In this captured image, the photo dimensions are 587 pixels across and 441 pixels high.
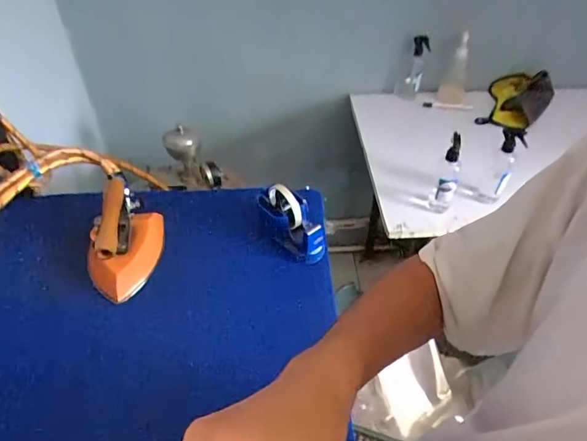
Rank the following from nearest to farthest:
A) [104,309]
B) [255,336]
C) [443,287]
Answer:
1. [443,287]
2. [104,309]
3. [255,336]

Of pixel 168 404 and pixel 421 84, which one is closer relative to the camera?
pixel 168 404

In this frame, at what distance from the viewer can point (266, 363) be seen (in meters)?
0.856

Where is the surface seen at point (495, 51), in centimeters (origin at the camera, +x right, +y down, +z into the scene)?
(60.3, -50.6, 131.4)

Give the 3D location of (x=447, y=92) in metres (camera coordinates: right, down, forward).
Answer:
(0.460, -0.384, 1.314)

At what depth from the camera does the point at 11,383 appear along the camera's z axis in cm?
70.5

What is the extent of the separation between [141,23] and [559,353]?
0.399 m

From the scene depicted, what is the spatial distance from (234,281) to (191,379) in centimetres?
20.0

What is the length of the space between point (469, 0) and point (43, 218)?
1.229 metres

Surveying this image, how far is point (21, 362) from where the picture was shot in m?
0.710

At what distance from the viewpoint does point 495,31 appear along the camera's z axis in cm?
129.2

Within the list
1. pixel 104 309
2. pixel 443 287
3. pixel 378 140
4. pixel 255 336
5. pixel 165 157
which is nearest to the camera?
pixel 443 287

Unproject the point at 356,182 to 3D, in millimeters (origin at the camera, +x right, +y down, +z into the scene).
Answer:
(258, -157, 1792)

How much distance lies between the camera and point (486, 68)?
1335mm

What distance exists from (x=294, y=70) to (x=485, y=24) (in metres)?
0.642

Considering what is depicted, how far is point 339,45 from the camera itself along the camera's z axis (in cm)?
103.0

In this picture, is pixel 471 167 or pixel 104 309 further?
pixel 471 167

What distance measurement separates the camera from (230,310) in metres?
0.822

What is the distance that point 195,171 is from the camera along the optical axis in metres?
1.208

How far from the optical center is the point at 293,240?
0.790 meters

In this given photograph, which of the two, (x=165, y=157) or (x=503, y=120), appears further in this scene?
(x=503, y=120)

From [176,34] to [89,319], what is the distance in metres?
0.556

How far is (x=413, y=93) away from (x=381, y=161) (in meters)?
0.255
